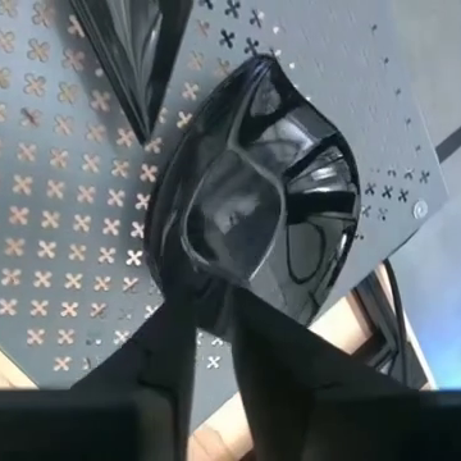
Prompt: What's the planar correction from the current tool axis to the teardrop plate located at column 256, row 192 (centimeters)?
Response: I'd say 1.9 cm to the right and 1.7 cm up.

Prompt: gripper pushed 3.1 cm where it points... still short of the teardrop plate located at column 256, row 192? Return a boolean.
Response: true

